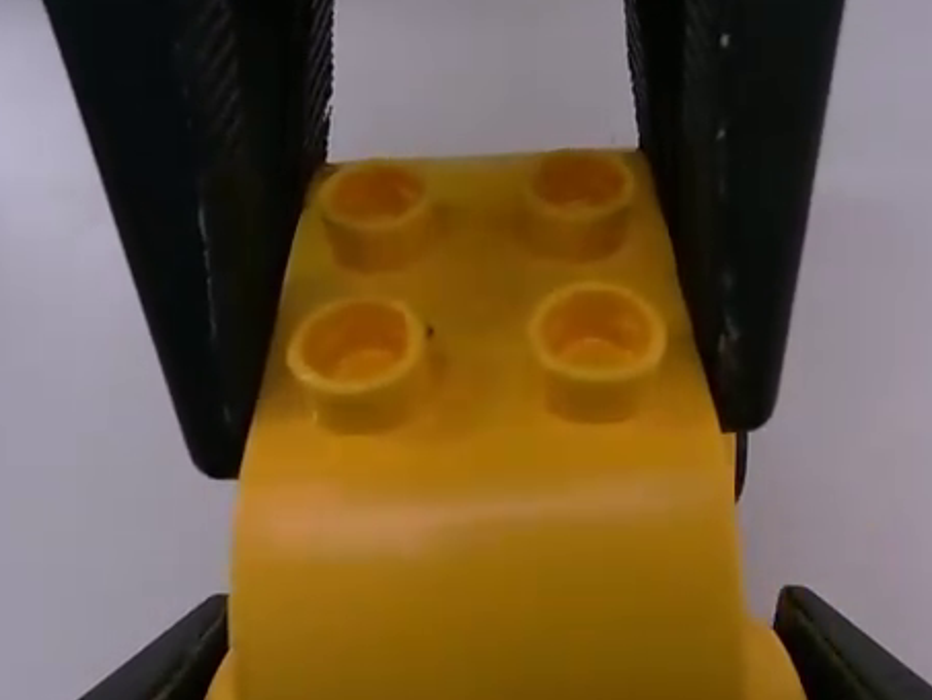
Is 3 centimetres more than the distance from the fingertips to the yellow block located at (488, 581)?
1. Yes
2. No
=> 2.
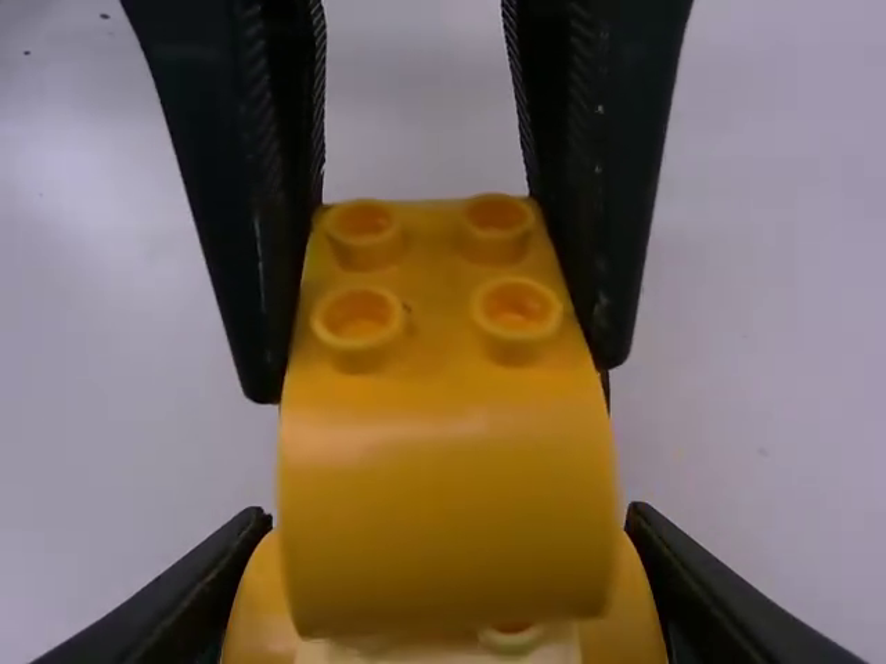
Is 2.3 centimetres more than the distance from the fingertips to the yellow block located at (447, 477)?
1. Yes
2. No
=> 2.
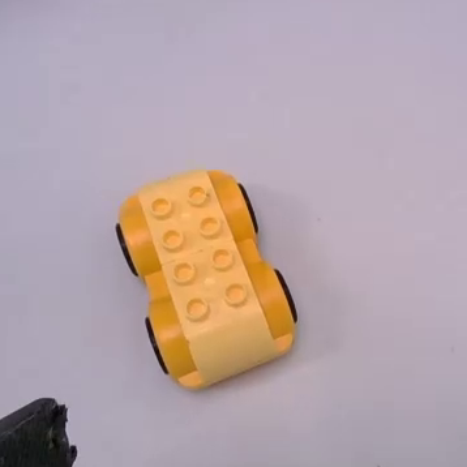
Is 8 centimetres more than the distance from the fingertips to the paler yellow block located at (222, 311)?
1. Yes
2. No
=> 2.
